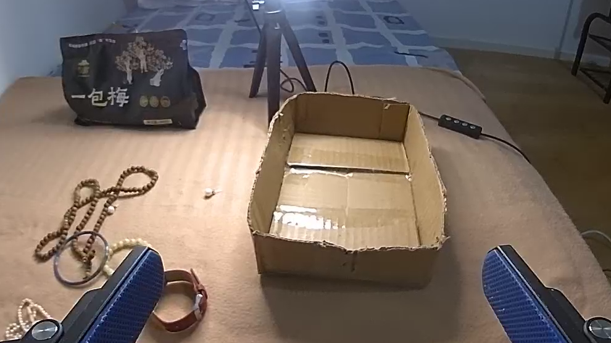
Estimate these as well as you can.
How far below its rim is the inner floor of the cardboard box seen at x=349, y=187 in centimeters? 5.7 cm.
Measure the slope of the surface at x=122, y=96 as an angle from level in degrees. 71 degrees.
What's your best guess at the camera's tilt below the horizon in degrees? 38 degrees.
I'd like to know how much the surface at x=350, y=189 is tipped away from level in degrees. 1 degree.
